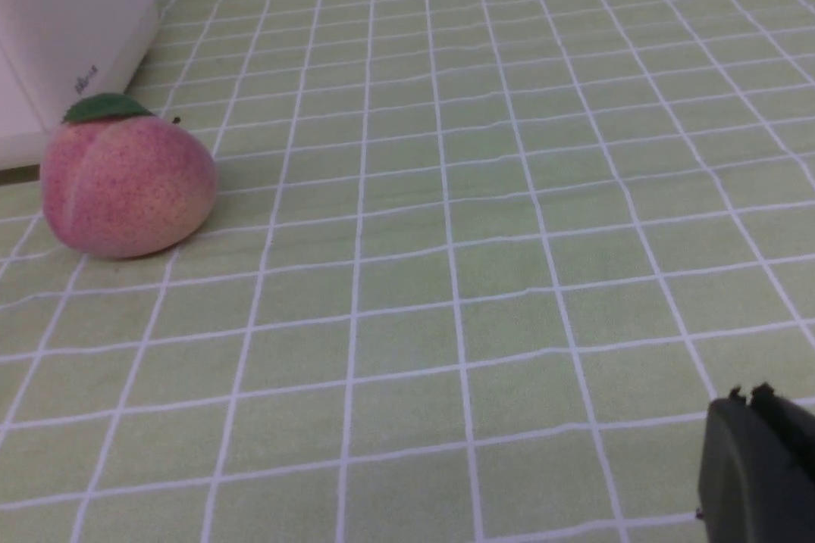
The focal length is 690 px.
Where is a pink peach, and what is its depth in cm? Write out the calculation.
Location: (129, 176)
Edges: (124, 118), (134, 256)
Span in pixels = √((134 - 124)² + (256 - 118)²) = 138 px
True span ≈ 6.8 cm
Depth = focal length · true span / span in pixels = 690 · 6.8 / 138 = 34.0 cm
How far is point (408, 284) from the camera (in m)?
0.327
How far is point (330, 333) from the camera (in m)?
0.308
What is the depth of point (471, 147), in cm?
41.1
